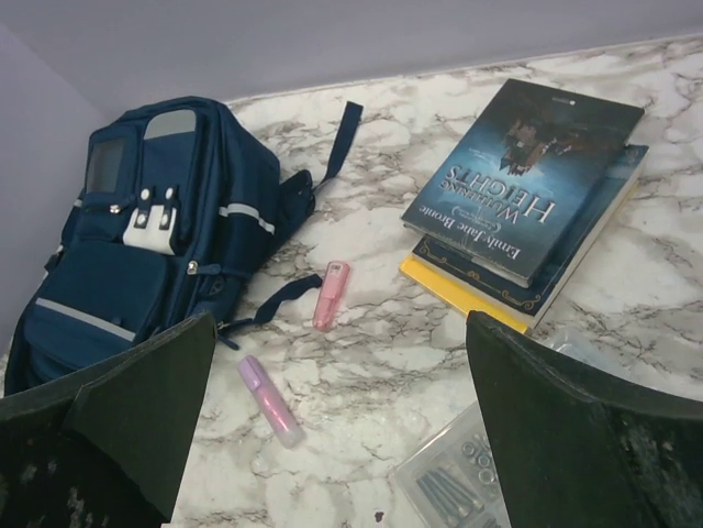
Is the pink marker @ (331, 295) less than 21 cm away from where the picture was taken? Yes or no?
no
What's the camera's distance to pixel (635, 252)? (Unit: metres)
approx. 0.418 m
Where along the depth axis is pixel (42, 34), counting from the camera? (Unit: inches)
approx. 28.4 in
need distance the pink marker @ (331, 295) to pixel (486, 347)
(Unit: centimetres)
approx. 38.4 cm
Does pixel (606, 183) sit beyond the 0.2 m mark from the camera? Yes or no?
yes
